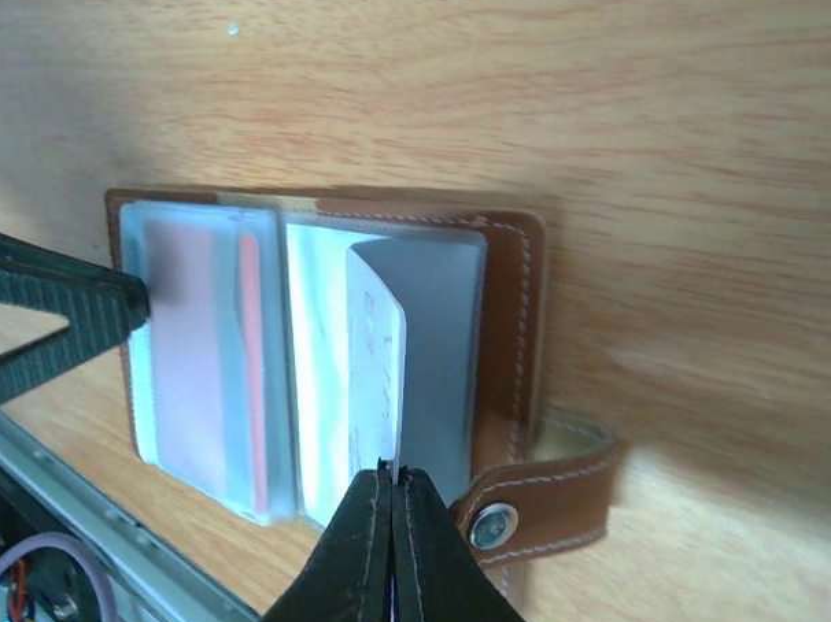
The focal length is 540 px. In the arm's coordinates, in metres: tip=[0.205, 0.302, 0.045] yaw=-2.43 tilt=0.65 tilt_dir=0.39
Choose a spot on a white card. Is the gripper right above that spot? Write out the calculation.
White card: at (376, 359)
Going straight down, the gripper lands at: (454, 446)
Offset right in the picture ≈ -0.008 m
Offset up in the picture ≈ 0.023 m
Picture right, in the arm's axes = (cos(yaw), sin(yaw)) = (cos(-2.43), sin(-2.43)) = (-0.757, -0.653)
Picture up, in the arm's axes = (-sin(yaw), cos(yaw)) = (0.653, -0.757)
Move = offset right · picture right + offset up · picture up = -0.008 · (-0.757, -0.653) + 0.023 · (0.653, -0.757) = (0.021, -0.012) m
Target = tip + move = (0.205, 0.302) + (0.021, -0.012) = (0.226, 0.290) m
Distance to move = √(0.021² + (-0.012)²) = 0.024 m
Lined up (within 0.02 m)? 0.024 ≥ 0.02, so no
